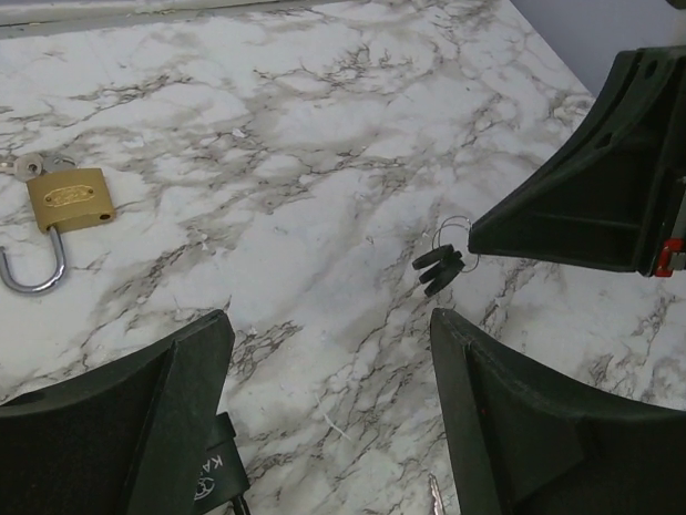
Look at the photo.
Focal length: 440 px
<question>Tell me the distance from the camera to the brass padlock @ 69,199. Use millimetres.</question>
<answer>301 mm.</answer>
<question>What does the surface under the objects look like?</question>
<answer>White marble with grey veins</answer>
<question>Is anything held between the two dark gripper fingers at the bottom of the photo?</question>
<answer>Nothing that can be seen</answer>
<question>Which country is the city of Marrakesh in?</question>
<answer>Marrakesh is in Morocco.</answer>
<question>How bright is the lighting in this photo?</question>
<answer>Fairly dim</answer>
